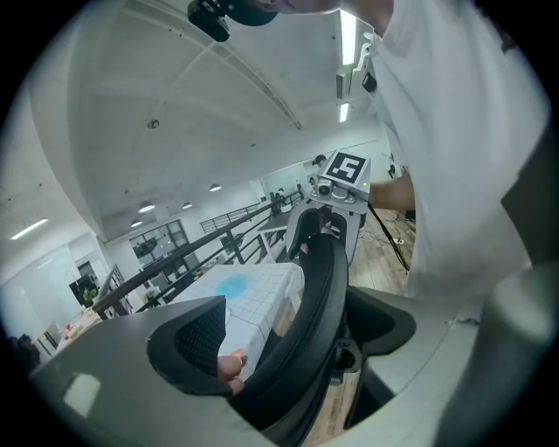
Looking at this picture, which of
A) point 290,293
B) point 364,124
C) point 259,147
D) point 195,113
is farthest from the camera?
point 259,147

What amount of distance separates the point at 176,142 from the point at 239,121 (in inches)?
79.47

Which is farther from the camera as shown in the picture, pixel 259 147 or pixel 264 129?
pixel 259 147

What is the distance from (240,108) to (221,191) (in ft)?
14.29

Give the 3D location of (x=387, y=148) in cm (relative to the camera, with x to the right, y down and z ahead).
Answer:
(424.3, -308.0, 414.5)

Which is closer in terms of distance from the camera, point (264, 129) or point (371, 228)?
point (371, 228)

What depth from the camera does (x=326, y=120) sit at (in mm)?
4603

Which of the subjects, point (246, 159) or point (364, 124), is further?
point (246, 159)

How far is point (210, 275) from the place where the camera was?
1140mm

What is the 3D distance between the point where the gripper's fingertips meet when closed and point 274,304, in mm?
655

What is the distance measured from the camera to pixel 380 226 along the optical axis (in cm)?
267.8

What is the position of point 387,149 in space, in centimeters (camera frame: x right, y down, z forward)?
(424.5, -304.6, 415.8)

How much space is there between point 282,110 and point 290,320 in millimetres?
5026

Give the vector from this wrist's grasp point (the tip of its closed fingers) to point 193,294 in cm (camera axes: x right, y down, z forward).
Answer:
(-73.0, 51.5, 76.2)

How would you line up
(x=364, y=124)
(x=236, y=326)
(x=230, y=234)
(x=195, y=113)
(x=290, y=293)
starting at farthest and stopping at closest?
(x=364, y=124), (x=195, y=113), (x=230, y=234), (x=290, y=293), (x=236, y=326)

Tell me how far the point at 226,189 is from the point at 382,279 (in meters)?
7.00

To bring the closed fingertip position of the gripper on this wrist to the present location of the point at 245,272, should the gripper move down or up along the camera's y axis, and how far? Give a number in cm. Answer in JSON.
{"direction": "down", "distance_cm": 33.4}

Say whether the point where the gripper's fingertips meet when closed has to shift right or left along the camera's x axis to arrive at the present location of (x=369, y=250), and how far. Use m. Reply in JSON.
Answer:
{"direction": "right", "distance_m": 1.505}

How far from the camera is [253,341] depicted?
1.463 feet

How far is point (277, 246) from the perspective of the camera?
3202 mm

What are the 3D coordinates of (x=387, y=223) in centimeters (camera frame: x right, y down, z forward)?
(245.0, -0.5, 265.5)

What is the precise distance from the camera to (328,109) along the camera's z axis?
12.429 ft

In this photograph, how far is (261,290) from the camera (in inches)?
29.60

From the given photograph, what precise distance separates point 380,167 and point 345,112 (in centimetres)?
280.0

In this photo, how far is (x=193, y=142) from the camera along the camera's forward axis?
3338 mm

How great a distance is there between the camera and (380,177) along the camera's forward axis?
466.3 cm

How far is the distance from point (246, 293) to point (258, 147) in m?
6.55
